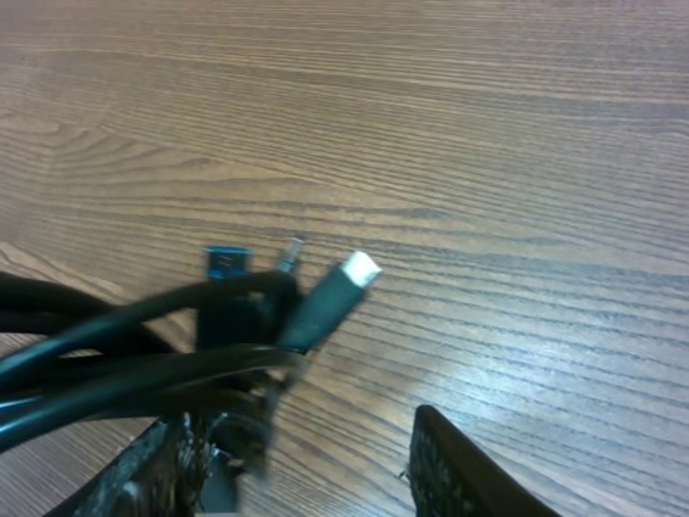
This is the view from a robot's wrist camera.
<question>The point at (x=195, y=128) or the point at (x=510, y=443): which one is nearer the camera?
A. the point at (x=510, y=443)
B. the point at (x=195, y=128)</question>
<answer>A.</answer>
<question>The point at (x=419, y=388) closer than the point at (x=197, y=427)?
A. No
B. Yes</question>
<answer>A.</answer>
<question>i need the depth for the point at (x=257, y=180)
A. 0.033 m
B. 0.343 m
C. 0.073 m
D. 0.158 m</question>
<answer>B.</answer>
<question>i need the depth for the point at (x=325, y=177)
A. 0.626 m
B. 0.329 m
C. 1.191 m
D. 2.266 m</question>
<answer>B.</answer>
<question>What's the z-distance of the point at (x=465, y=352) from the camera?
A. 0.392 m
B. 0.176 m
C. 0.263 m
D. 0.585 m</question>
<answer>C.</answer>
<question>What is the Euclidean distance between the point at (x=465, y=352) and the point at (x=325, y=177)?
A. 0.293 m
B. 0.151 m</question>
<answer>B.</answer>
